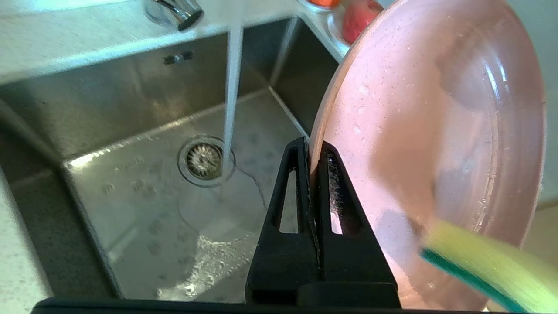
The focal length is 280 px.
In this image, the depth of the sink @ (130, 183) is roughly 501 mm.
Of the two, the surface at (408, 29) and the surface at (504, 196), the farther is the surface at (504, 196).
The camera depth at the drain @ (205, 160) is 561 mm.
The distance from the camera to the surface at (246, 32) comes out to 502 mm.
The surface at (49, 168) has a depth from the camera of 440 mm.
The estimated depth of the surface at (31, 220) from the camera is 292 mm.
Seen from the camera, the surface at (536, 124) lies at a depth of 207 mm.
